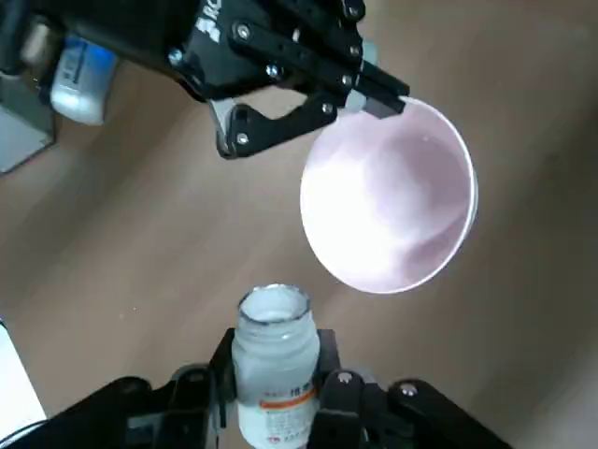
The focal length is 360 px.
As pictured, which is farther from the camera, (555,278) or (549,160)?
(549,160)

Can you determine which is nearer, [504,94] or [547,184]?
[547,184]

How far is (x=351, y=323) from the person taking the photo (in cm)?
42.4

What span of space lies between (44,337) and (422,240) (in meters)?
0.612

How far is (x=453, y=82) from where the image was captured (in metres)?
0.484

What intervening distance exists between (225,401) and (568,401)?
1.198 ft

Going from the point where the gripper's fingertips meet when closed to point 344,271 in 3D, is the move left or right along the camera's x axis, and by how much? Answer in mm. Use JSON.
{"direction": "right", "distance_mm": 40}

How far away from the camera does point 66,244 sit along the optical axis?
2.061ft

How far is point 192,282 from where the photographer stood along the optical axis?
0.515m

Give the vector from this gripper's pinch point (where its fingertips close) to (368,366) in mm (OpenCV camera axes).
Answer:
(84, 101, 247)

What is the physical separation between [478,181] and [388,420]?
398 mm

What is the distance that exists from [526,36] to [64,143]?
2.686ft

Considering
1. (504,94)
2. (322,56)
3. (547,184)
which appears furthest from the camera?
(504,94)

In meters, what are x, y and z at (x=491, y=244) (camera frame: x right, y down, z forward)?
(0.213, 0.017, 0.403)

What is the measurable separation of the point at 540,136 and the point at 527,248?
14.0 centimetres

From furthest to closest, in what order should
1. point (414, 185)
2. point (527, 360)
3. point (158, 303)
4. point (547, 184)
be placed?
point (158, 303), point (547, 184), point (527, 360), point (414, 185)

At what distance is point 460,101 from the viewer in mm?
472

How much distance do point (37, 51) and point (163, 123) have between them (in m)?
0.491

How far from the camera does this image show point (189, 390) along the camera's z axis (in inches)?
4.04

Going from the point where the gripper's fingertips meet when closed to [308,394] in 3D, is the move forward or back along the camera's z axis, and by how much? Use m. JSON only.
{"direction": "back", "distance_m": 0.028}

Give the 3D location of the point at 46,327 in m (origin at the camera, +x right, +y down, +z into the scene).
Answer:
(-0.411, 0.158, 0.580)

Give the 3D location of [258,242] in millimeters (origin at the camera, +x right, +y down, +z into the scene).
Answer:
(-58, 18, 502)

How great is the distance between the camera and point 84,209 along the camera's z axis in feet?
2.112

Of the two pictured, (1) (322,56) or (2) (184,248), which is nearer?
(1) (322,56)

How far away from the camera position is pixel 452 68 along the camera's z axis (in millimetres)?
491

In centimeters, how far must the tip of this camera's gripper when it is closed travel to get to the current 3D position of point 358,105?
13.7

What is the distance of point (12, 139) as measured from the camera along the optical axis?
27.44 inches
